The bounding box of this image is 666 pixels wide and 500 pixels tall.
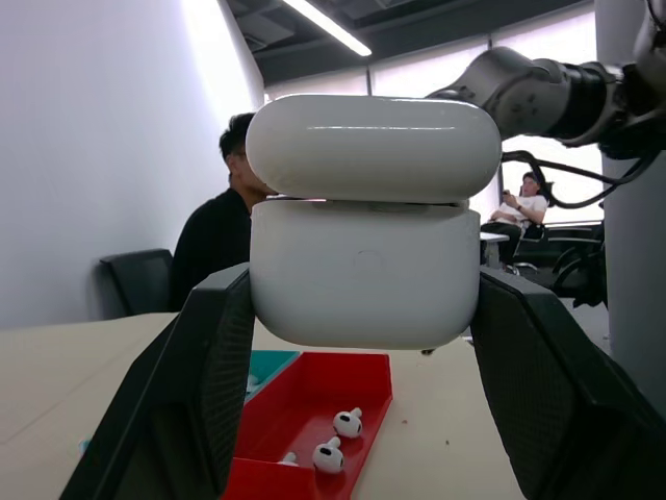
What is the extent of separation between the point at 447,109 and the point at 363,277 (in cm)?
3.7

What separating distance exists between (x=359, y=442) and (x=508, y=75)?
0.292 m

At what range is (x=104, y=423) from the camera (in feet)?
0.192

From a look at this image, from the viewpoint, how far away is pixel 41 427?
0.360 metres

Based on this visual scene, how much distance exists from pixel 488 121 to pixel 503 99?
0.874 ft

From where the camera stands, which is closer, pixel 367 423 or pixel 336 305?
pixel 336 305

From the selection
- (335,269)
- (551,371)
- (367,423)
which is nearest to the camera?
(551,371)

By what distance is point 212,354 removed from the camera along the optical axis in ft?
0.216

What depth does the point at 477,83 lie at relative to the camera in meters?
0.320

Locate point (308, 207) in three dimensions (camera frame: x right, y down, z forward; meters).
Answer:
(-0.005, -0.009, 0.087)

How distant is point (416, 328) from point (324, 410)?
27.7 cm

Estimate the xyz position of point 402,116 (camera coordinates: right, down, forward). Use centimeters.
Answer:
(1.3, -2.5, 7.6)

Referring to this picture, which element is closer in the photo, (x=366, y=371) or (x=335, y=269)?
(x=335, y=269)

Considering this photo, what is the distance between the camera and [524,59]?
0.310 meters

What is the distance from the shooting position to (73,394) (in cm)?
43.1

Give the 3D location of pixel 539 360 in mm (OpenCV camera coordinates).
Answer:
(33, 18, 65)

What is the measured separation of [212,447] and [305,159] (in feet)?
0.172

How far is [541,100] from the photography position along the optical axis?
31.2 centimetres

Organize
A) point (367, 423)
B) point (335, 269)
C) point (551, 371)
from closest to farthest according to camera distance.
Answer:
point (551, 371) < point (335, 269) < point (367, 423)

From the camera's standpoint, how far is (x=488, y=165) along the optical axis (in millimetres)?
77

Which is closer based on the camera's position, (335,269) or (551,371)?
(551,371)

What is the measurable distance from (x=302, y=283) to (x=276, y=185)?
0.068ft

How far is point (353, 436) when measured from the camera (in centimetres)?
29.2
